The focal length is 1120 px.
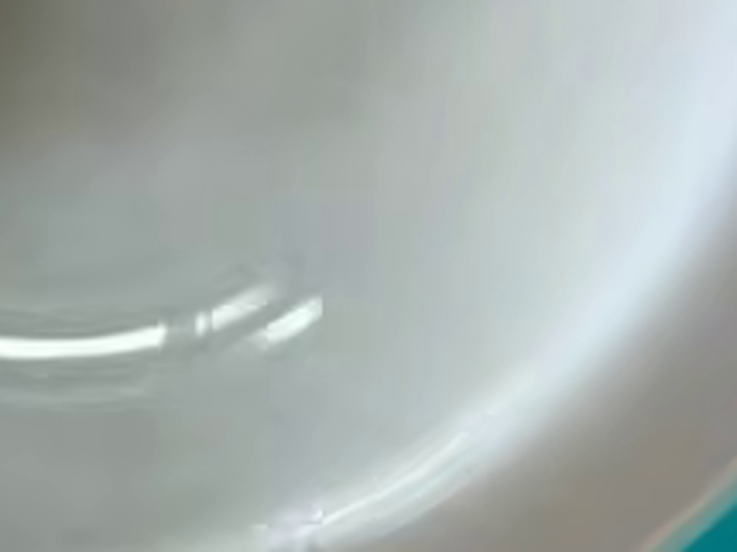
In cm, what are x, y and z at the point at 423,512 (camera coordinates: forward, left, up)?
(15.3, -0.7, -3.2)

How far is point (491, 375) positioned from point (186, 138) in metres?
0.051

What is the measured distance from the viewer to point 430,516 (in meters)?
0.153

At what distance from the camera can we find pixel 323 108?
13.0 cm

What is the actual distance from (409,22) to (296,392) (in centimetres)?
4.7

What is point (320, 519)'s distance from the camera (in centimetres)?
14.8

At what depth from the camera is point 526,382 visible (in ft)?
0.492

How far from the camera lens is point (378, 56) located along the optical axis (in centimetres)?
13.0

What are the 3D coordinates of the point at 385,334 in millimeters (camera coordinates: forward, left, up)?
(142, -2, -7)

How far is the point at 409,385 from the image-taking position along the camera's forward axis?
0.478 ft

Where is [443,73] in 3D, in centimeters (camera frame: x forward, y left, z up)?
(13.2, -0.8, 2.3)

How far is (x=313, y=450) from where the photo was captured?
0.145 meters

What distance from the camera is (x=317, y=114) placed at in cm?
13.1

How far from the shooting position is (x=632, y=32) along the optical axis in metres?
0.135

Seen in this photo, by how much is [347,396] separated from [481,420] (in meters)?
0.019
